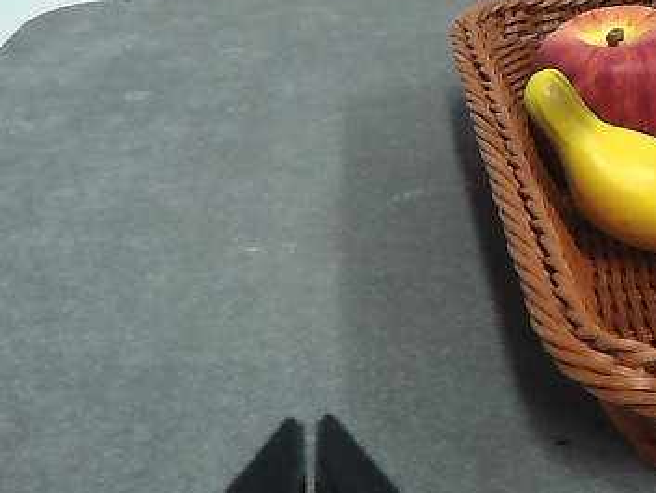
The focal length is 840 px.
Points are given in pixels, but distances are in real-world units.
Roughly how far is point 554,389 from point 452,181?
5.79 inches

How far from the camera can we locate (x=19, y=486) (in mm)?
274

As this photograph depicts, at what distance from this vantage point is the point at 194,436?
286 millimetres

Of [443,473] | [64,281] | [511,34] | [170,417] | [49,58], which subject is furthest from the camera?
[49,58]

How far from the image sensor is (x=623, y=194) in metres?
0.29

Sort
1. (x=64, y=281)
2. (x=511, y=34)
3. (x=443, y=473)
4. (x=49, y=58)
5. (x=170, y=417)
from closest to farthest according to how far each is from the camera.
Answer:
(x=443, y=473) < (x=170, y=417) < (x=64, y=281) < (x=511, y=34) < (x=49, y=58)

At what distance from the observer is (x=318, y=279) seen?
1.161ft

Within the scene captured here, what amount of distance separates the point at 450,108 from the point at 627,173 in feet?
0.64

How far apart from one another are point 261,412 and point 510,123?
0.14 m

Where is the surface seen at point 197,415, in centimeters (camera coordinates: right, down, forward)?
(-4.5, 5.9, 29.3)

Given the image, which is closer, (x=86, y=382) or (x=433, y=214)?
(x=86, y=382)

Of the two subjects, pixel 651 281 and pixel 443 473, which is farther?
pixel 651 281

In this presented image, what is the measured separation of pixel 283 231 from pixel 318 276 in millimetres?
41

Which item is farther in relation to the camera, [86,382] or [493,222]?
[493,222]

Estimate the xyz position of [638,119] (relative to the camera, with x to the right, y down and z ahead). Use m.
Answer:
(0.119, -0.049, 0.327)

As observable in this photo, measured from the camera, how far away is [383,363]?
30.7 centimetres

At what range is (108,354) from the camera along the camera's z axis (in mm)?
325

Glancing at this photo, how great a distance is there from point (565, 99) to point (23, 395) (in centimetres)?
22.4

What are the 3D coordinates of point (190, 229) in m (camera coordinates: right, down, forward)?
(-0.065, -0.008, 0.396)

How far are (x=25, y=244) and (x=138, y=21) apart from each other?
32.8cm

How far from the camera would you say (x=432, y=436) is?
27.6 centimetres

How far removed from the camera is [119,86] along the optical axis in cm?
55.6

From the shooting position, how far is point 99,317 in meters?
0.35
